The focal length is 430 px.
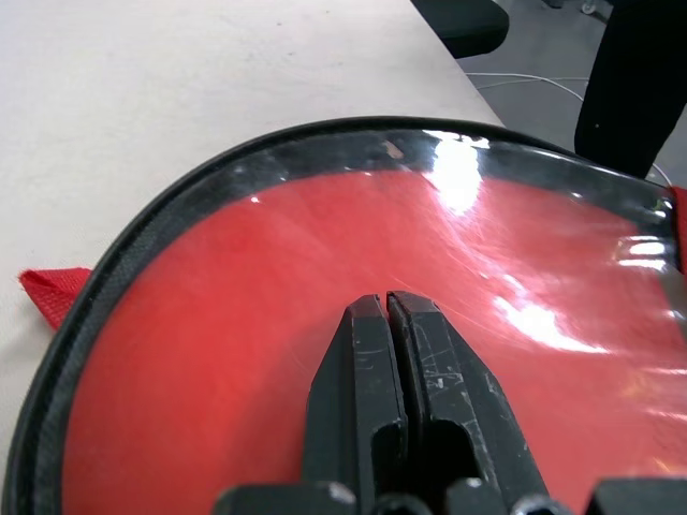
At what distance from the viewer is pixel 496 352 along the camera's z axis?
112mm

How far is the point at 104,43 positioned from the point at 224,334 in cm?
19.2

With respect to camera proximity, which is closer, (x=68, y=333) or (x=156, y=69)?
(x=68, y=333)

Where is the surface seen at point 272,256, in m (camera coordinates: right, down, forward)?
(-0.021, -0.001, 0.124)

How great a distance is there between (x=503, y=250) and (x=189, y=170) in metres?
0.105

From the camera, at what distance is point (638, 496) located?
0.047m

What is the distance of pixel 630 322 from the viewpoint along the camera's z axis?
12.3 cm

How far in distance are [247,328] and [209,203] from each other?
44 millimetres

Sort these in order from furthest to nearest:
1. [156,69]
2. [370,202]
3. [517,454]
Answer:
[156,69], [370,202], [517,454]

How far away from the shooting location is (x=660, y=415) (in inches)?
4.13

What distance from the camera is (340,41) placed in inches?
8.65

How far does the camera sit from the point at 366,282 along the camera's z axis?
0.121 metres

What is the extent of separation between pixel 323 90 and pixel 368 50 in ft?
0.150

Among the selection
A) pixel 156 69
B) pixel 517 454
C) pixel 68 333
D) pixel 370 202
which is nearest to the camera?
pixel 517 454

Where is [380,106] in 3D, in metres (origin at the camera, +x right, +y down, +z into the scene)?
(0.017, -0.068, 0.183)

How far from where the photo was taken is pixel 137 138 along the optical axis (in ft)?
0.537

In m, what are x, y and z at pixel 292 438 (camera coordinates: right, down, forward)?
(-0.011, 0.038, 0.090)

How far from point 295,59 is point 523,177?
0.126 m

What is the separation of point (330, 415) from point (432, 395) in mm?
16

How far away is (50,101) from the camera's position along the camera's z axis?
17.8 cm

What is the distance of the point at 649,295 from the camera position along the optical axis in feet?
0.421

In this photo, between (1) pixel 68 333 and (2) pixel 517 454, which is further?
(1) pixel 68 333

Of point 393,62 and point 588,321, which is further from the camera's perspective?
point 393,62
